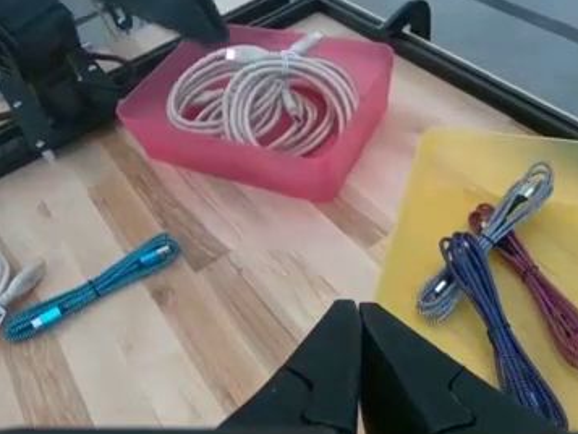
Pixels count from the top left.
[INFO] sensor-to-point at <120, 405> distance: 42 cm
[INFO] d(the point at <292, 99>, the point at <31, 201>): 31 cm
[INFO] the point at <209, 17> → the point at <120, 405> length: 30 cm
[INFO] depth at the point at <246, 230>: 51 cm
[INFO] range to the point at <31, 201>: 60 cm
